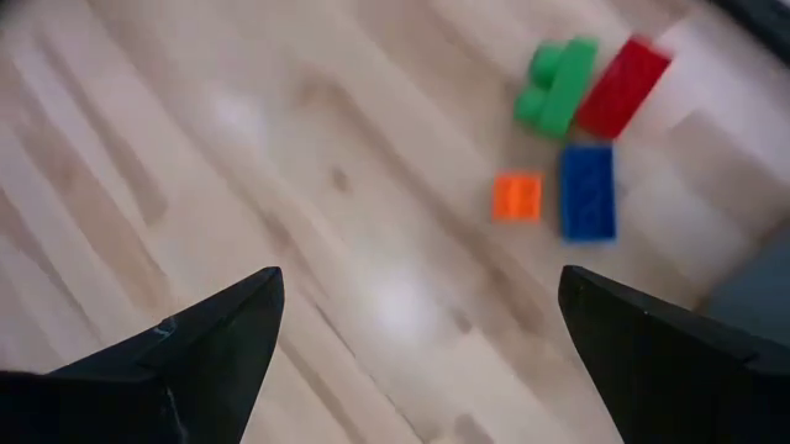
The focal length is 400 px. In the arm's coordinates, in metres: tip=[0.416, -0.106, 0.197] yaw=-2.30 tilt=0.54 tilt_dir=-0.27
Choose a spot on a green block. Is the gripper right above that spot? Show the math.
Green block: at (561, 67)
Spot straight below the gripper: (475, 273)
Gap right in the image: about 0.060 m
Gap up in the image: about 0.137 m
Image right, in the arm's axes = (cos(yaw), sin(yaw)) = (cos(-2.30), sin(-2.30)) = (-0.666, -0.746)
Image up, in the arm's axes = (-sin(yaw), cos(yaw)) = (0.746, -0.666)
Move = gap right * image right + gap up * image up = 0.060 * (-0.666, -0.746) + 0.137 * (0.746, -0.666) = (0.062, -0.136) m
New position = tip + move = (0.416, -0.106) + (0.062, -0.136) = (0.478, -0.242) m
Length of the move = sqrt(0.062^2 + (-0.136)^2) = 0.149 m
Lined up (within 0.02 m)? 0.149 >= 0.02, so no
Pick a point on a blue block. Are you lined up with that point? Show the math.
Blue block: at (588, 160)
Spot straight below the gripper: (475, 273)
Gap right in the image: about 0.076 m
Gap up in the image: about 0.075 m
Image right, in the arm's axes = (cos(yaw), sin(yaw)) = (cos(-2.30), sin(-2.30)) = (-0.666, -0.746)
Image up, in the arm's axes = (-sin(yaw), cos(yaw)) = (0.746, -0.666)
Move = gap right * image right + gap up * image up = 0.076 * (-0.666, -0.746) + 0.075 * (0.746, -0.666) = (0.005, -0.107) m
New position = tip + move = (0.416, -0.106) + (0.005, -0.107) = (0.421, -0.213) m
Length of the move = sqrt(0.005^2 + (-0.107)^2) = 0.107 m
Lined up (within 0.02 m)? 0.107 >= 0.02, so no
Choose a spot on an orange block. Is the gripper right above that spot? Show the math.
Orange block: at (516, 186)
Spot straight below the gripper: (475, 273)
Gap right in the image: about 0.030 m
Gap up in the image: about 0.060 m
Image right, in the arm's axes = (cos(yaw), sin(yaw)) = (cos(-2.30), sin(-2.30)) = (-0.666, -0.746)
Image up, in the arm's axes = (-sin(yaw), cos(yaw)) = (0.746, -0.666)
Move = gap right * image right + gap up * image up = 0.030 * (-0.666, -0.746) + 0.060 * (0.746, -0.666) = (0.025, -0.062) m
New position = tip + move = (0.416, -0.106) + (0.025, -0.062) = (0.441, -0.168) m
Length of the move = sqrt(0.025^2 + (-0.062)^2) = 0.067 m
Lined up (within 0.02 m)? 0.067 >= 0.02, so no
